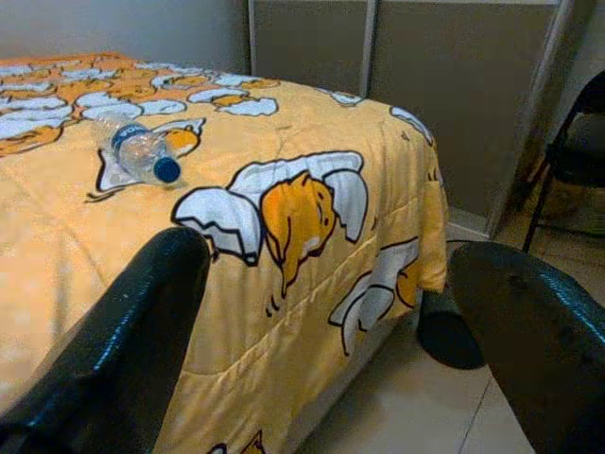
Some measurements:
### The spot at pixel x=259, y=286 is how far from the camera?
The camera is 45.2 centimetres from the spot at pixel x=259, y=286.

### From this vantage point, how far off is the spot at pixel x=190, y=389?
It's 38.2 centimetres away.

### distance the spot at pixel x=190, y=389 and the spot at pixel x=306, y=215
I get 25.1 centimetres.

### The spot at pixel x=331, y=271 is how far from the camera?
The depth is 56.4 centimetres.

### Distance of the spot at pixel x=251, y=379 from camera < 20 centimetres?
no

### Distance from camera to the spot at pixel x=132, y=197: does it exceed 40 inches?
no

